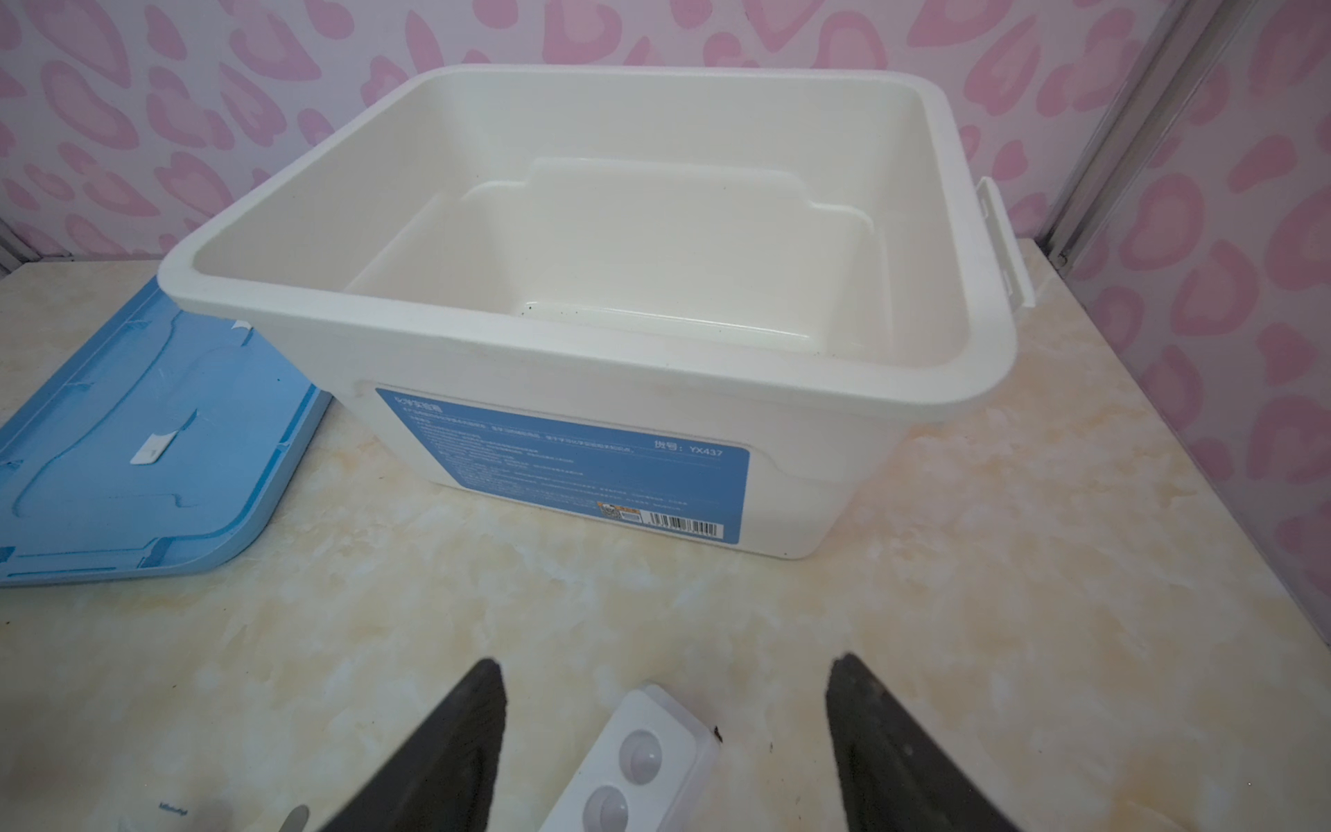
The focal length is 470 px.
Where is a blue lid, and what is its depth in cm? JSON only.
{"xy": [150, 452], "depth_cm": 35.2}
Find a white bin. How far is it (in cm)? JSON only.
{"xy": [640, 292], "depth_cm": 39.6}
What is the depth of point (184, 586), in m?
0.294
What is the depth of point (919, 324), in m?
0.186
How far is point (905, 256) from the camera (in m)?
0.224
